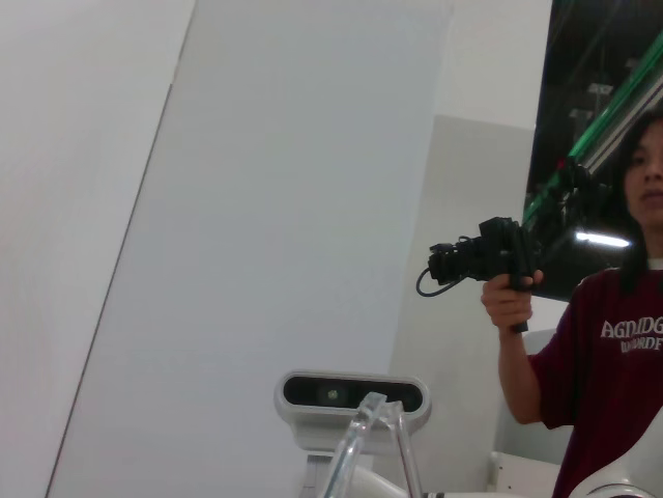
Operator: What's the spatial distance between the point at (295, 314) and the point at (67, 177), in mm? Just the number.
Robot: 343
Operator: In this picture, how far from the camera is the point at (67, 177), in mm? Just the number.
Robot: 717
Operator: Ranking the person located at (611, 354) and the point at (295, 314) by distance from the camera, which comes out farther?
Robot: person located at (611, 354)
